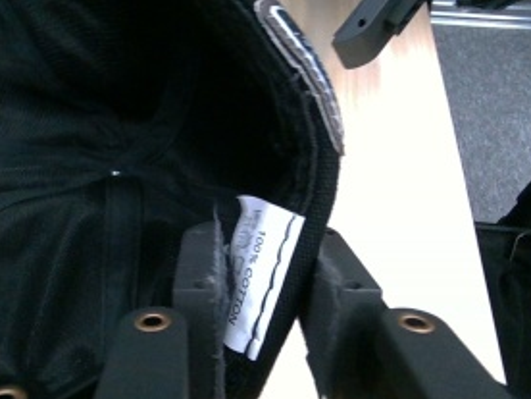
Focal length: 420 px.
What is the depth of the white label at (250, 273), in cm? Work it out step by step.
Real size ≈ 3.3 cm
Opposite edges: (226, 345), (273, 205)
Size in the image = √((273 − 226)² + (345 − 205)²) = 148 px
Depth = focal length × real size / size in the image = 420 × 3.3 / 148 = 9.4 cm
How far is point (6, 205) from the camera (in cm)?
17.4
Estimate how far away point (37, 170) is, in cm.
18.2
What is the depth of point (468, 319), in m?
0.170
